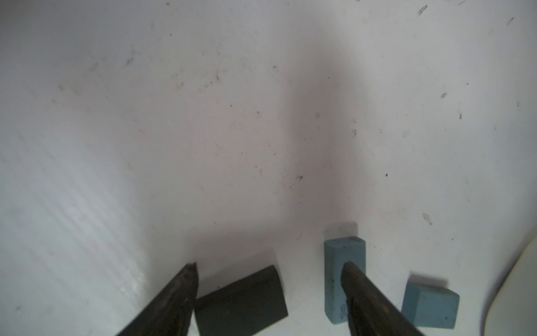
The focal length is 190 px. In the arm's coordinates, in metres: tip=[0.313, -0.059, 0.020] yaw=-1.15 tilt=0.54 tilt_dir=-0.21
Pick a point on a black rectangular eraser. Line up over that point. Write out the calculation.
Black rectangular eraser: pixel (241, 302)
Where the gripper would land: (260, 258)
Offset right in the image ≈ -0.013 m
Offset up in the image ≈ -0.015 m
Image right, in the arm's axes = (cos(yaw), sin(yaw)) = (cos(-1.15), sin(-1.15)) = (0.408, -0.913)
Image up, in the arm's axes = (-sin(yaw), cos(yaw)) = (0.913, 0.408)
Move = offset right * image right + offset up * image up = -0.013 * (0.408, -0.913) + (-0.015) * (0.913, 0.408) = (-0.019, 0.006) m
Goal = tip + move = (0.313, -0.059) + (-0.019, 0.006) = (0.294, -0.053) m
Distance to move = sqrt((-0.019)^2 + 0.006^2) = 0.01992 m
Lined up already (within 0.02 m)? 0.01992 < 0.02, so yes
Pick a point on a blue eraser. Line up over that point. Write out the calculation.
Blue eraser: pixel (344, 256)
Where the gripper would land: (260, 258)
Offset right in the image ≈ 0.048 m
Offset up in the image ≈ -0.002 m
Image right, in the arm's axes = (cos(yaw), sin(yaw)) = (cos(-1.15), sin(-1.15)) = (0.408, -0.913)
Image up, in the arm's axes = (-sin(yaw), cos(yaw)) = (0.913, 0.408)
Move = offset right * image right + offset up * image up = 0.048 * (0.408, -0.913) + (-0.002) * (0.913, 0.408) = (0.018, -0.045) m
Goal = tip + move = (0.313, -0.059) + (0.018, -0.045) = (0.331, -0.104) m
Distance to move = sqrt(0.018^2 + (-0.045)^2) = 0.048 m
Lined up already (within 0.02 m)? 0.048 >= 0.02, so no
